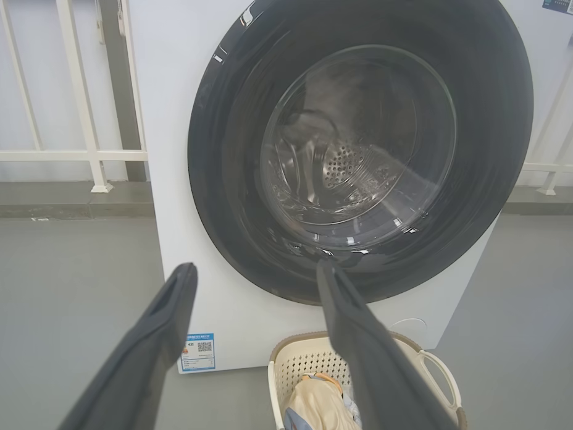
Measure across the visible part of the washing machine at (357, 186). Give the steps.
True size: about 51.3 cm
Endpoints: (152, 186), (512, 186)
Size in the image = 512 - 152 = 360 px
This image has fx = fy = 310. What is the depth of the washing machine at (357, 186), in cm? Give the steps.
Distance = focal length * true size / size in the image = 310 * 51.3 / 360 = 44.2 cm
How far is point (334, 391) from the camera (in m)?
0.52
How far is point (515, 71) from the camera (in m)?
0.37
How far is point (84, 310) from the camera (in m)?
0.76
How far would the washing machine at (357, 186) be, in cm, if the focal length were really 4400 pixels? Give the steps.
Distance = focal length * true size / size in the image = 4400 * 51.3 / 360 = 627.0 cm
